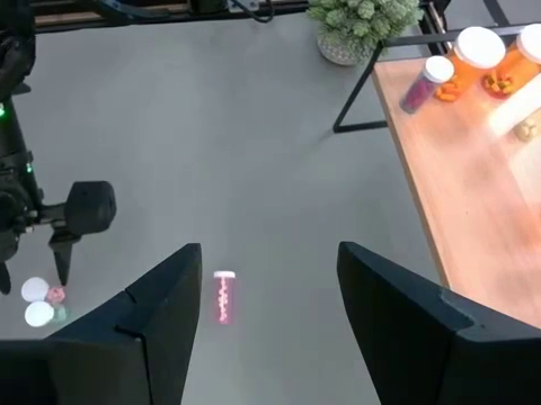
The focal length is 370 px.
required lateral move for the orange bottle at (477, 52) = Right.
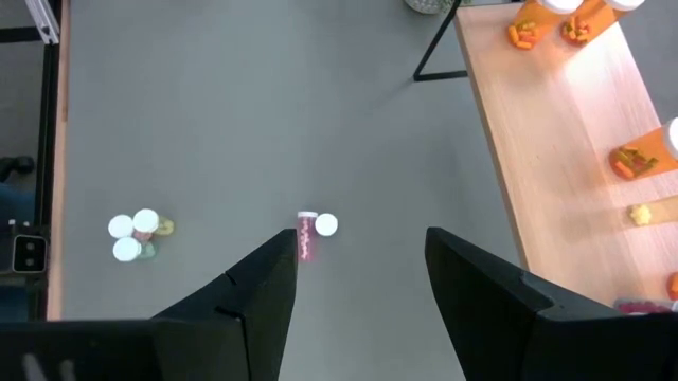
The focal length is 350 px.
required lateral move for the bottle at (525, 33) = Right.
